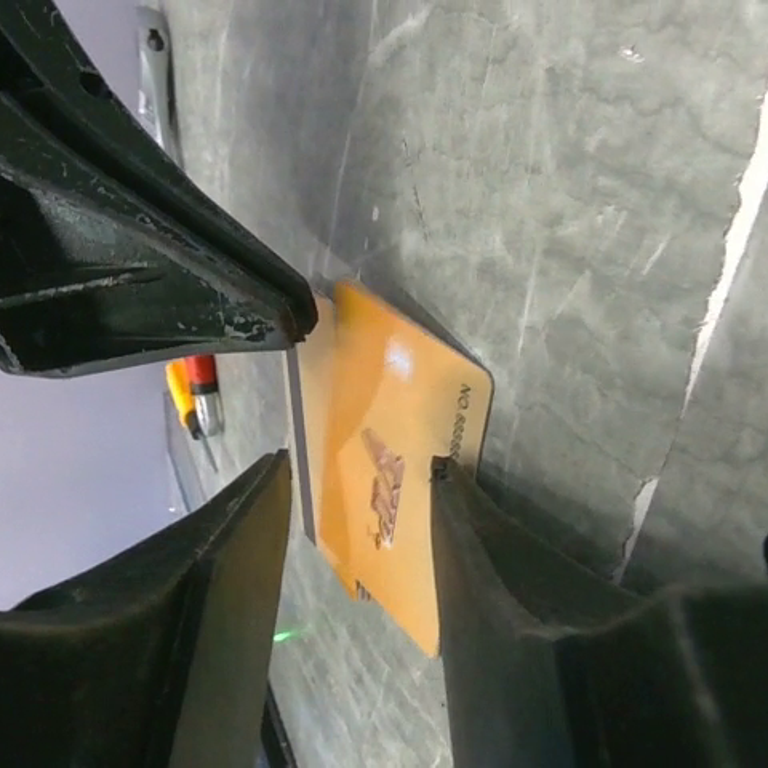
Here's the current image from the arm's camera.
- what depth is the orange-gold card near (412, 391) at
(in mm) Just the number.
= 163
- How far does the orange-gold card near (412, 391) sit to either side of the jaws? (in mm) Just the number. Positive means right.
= 12
